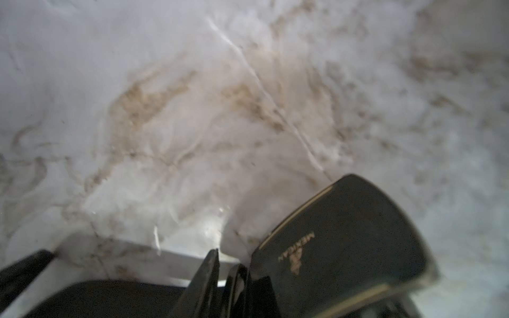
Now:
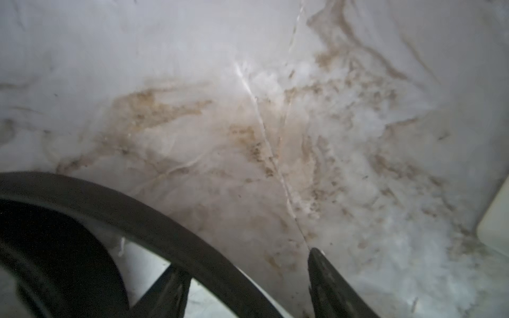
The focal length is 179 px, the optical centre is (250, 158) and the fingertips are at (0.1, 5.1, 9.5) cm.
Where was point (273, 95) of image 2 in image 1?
[258, 35]
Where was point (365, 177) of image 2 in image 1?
[402, 92]
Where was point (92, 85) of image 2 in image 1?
[87, 100]
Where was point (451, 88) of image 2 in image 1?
out of view
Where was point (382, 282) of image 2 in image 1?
[461, 220]
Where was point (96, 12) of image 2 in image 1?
[67, 26]
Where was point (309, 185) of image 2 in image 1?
[330, 127]
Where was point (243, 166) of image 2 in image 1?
[248, 130]
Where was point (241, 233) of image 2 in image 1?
[266, 204]
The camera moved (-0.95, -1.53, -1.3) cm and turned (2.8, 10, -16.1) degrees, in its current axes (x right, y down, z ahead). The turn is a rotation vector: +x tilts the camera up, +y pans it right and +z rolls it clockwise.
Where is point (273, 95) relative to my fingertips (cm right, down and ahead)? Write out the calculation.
Same point in image 1: (258, 35)
Lens distortion: small
Without the rotation = (258, 35) rotated by (-2.8, -10, 16.1) degrees = (259, 51)
Disparity in y = 51 - 95 = -44 px
Pixels from centre = 51 - 158 = -107 px
Depth = (focal length * move down - pixels from centre * move ahead) / disparity = (179 * (-1.53) - (-107) * (-1.3)) / (-44) = (-273.87 - 139.1) / (-44) = -412.97 / (-44) = 9.4 cm
Right of the camera: about 1.2 cm
Down from the camera: about -3.1 cm
Offset = (right, down, depth) - fingertips = (1.2, -3.1, 9.4) - (0.1, 5.1, 9.5) = (1.1, -8.2, -0.1) cm
If I closed now, would that point be between the fingertips? no
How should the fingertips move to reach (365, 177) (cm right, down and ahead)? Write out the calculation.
Same point in image 1: (402, 92)
Lens distortion: small, but non-square pixels can throw off triangulation
Estimated depth: about 10.1 cm
Right of the camera = (x - centre x) * depth / focal length = (365 - 250) * 10.1 / 179 = 6.5 cm
Down from the camera = (y - centre y) * depth / focal length = (177 - 158) * 10.1 / 179 = 1.1 cm
Offset = (right, down, depth) - fingertips = (6.5, 1.1, 10.1) - (0.1, 5.1, 9.5) = (6.4, -4.0, 0.6) cm
If I closed now, would that point be between the fingertips? no
